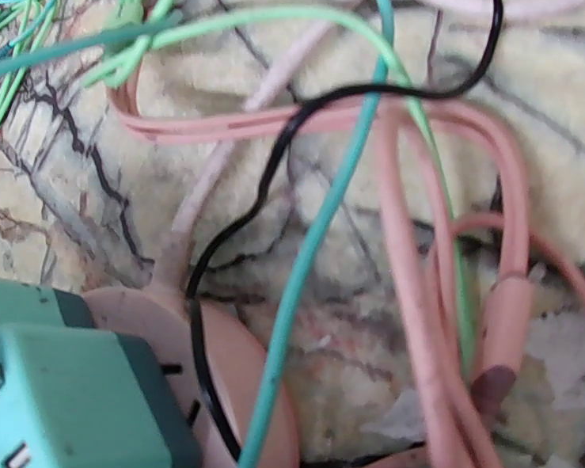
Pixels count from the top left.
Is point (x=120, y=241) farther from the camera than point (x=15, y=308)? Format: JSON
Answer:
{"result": true}
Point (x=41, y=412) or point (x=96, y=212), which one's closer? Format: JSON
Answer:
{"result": "point (x=41, y=412)"}
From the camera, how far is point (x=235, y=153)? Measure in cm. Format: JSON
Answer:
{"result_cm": 17.4}
